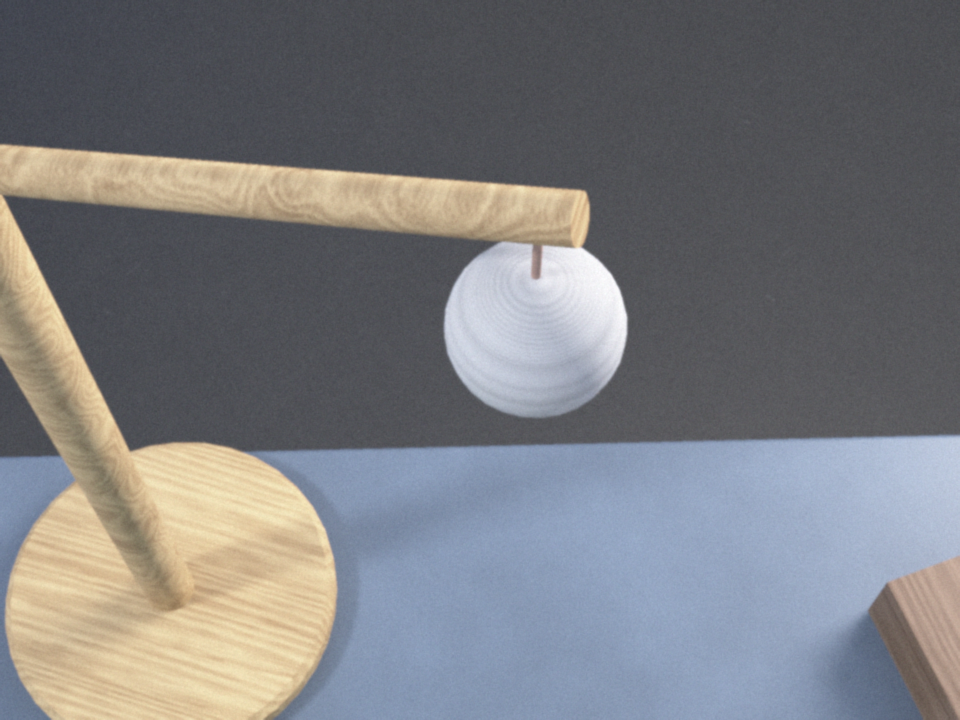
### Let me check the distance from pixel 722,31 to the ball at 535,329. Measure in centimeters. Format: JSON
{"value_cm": 156}

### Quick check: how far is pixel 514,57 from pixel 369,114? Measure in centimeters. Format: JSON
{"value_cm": 19}

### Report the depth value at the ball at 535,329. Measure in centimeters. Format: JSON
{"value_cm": 30}

